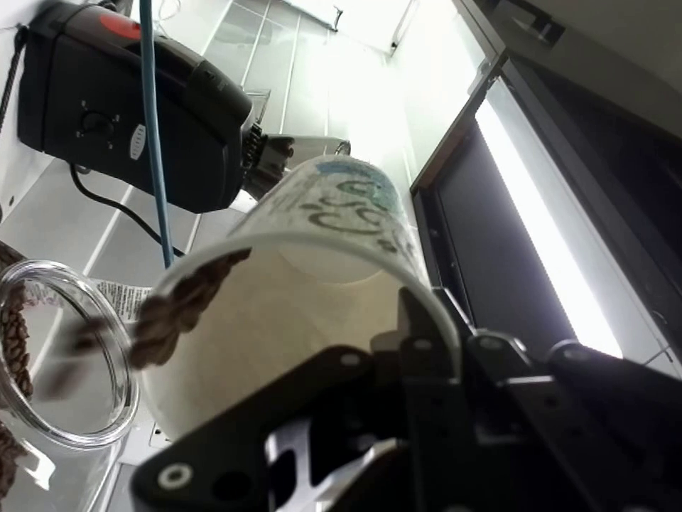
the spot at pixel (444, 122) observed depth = 42.3 inches
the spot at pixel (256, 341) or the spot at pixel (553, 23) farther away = the spot at pixel (553, 23)
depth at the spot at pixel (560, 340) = 23.7 inches
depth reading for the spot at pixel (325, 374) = 4.4 inches
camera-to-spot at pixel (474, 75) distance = 38.2 inches
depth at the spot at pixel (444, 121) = 42.3 inches
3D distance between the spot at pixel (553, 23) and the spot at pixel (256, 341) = 49.2 inches
